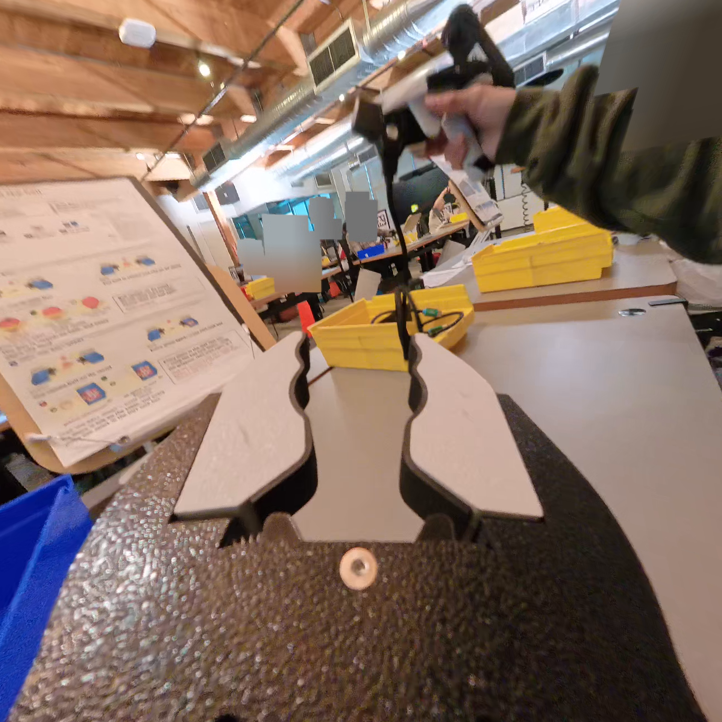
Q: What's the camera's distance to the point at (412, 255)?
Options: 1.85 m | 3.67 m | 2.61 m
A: 3.67 m
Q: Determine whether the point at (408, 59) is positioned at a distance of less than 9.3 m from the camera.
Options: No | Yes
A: Yes
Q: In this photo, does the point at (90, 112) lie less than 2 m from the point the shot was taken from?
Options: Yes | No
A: No
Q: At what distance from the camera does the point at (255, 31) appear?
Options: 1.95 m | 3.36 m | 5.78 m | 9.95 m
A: 3.36 m
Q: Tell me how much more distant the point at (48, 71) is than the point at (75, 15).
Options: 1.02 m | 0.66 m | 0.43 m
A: 0.66 m
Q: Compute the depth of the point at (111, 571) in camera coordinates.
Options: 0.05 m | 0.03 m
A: 0.05 m
